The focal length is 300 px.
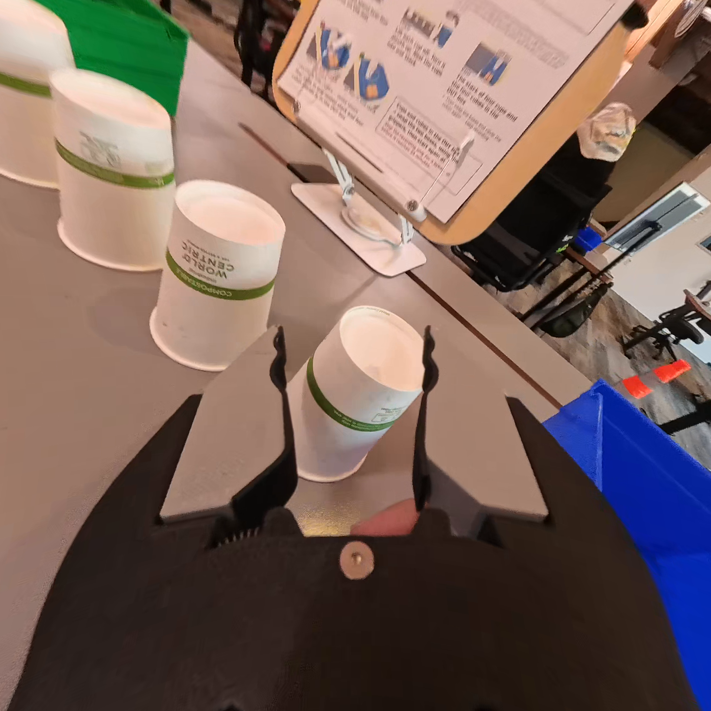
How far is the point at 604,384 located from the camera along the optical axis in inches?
11.91

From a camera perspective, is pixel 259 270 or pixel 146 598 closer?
pixel 146 598

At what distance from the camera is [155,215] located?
0.779 ft

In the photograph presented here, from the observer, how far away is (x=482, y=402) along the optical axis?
0.290 feet

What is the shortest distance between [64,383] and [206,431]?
0.17m

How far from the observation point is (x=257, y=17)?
212.8 centimetres

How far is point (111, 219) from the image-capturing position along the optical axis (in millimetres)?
223

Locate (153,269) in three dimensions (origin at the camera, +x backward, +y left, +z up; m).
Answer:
(-0.263, 0.178, 0.076)

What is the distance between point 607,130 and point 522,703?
194.0cm

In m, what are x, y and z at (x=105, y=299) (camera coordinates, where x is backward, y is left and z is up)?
(-0.228, 0.191, 0.043)

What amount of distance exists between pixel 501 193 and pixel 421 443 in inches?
13.62

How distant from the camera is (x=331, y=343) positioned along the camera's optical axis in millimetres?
165

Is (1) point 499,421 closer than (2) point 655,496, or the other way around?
(1) point 499,421

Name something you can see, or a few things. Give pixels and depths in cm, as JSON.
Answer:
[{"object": "blue bin", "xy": [634, 481], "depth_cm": 31.6}, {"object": "end cup", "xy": [361, 388], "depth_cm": 15.4}]

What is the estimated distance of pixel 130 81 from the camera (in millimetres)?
378

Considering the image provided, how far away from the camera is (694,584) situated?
0.29m

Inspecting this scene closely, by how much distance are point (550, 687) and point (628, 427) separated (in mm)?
368

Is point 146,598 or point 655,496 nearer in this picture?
point 146,598
